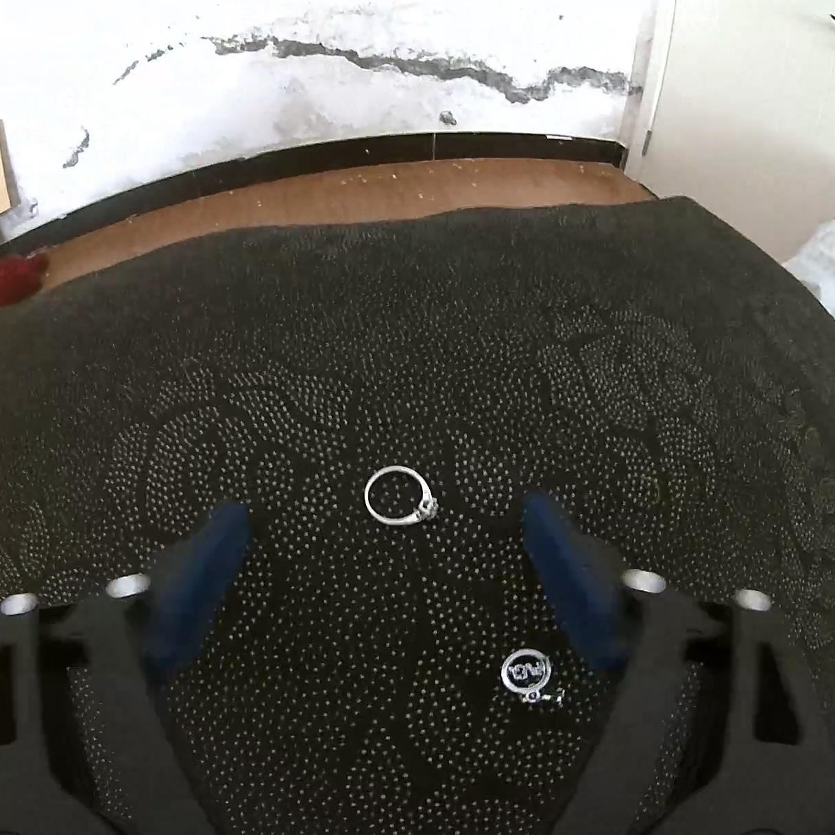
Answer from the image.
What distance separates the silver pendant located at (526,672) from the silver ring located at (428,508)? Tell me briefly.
5.6 centimeters or so.
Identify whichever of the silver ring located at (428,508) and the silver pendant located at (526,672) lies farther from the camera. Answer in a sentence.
That's the silver ring.
